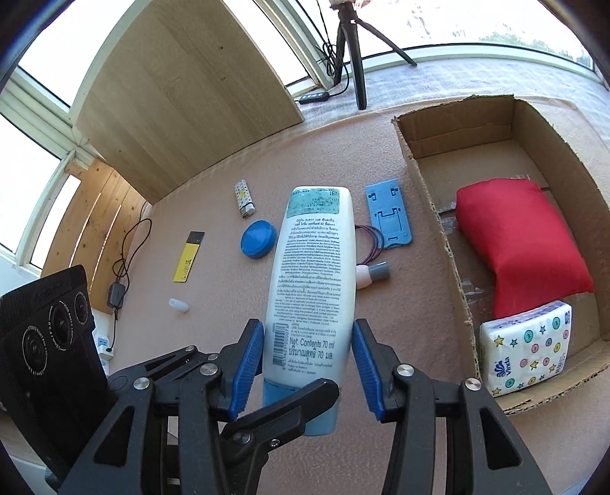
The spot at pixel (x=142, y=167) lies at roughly 19.2 inches from the camera.
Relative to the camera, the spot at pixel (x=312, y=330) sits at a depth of 4.3 inches.
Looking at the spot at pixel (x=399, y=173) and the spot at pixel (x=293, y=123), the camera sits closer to the spot at pixel (x=399, y=173).
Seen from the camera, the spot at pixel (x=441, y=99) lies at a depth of 9.5 inches.
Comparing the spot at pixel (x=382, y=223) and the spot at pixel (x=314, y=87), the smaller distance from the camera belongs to the spot at pixel (x=382, y=223).
